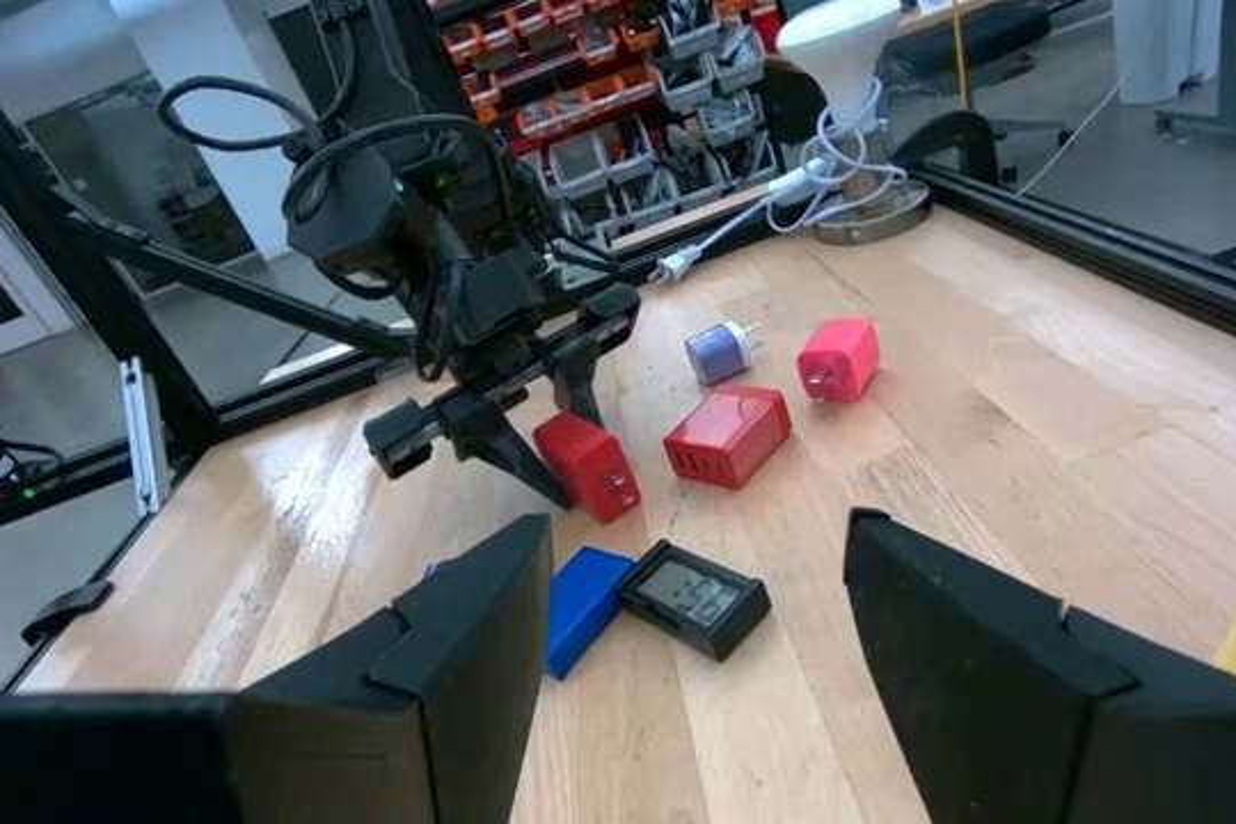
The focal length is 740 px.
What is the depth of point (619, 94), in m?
2.196
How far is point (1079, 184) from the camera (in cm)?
260.7
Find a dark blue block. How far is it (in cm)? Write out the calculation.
Pixel: (584, 596)
Endpoints: (559, 679), (600, 550)
Span in the image = √((600 − 559)² + (679 − 550)²) = 135 px
Actual span ≈ 6.3 cm
Distance from the camera = focal length × actual span ÷ span in the image = 740 × 6.3 ÷ 135 = 34.5 cm
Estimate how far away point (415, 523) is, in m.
0.472
